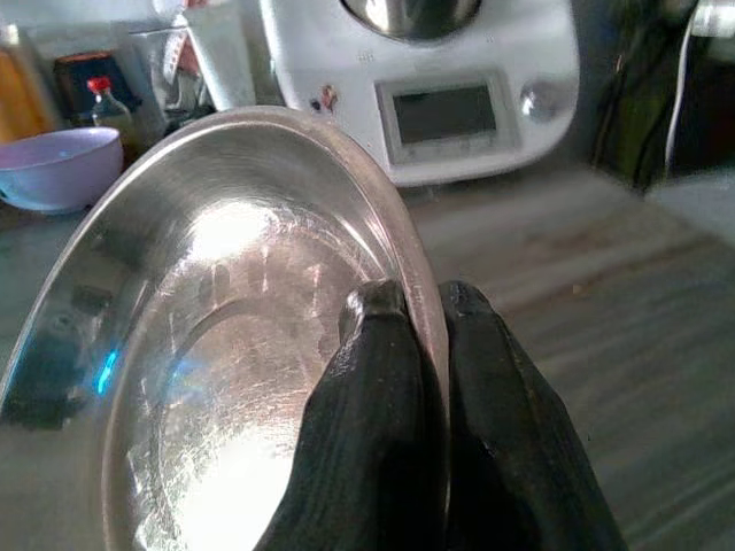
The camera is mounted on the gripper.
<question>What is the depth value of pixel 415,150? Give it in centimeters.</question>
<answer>39.3 centimeters</answer>
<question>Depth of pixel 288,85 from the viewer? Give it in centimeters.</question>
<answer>39.9 centimeters</answer>
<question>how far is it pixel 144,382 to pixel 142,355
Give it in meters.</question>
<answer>0.010 meters</answer>
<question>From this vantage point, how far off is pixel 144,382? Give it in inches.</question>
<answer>6.6 inches</answer>
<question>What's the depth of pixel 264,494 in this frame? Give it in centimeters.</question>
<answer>12.3 centimeters</answer>
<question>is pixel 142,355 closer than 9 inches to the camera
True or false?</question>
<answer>True</answer>
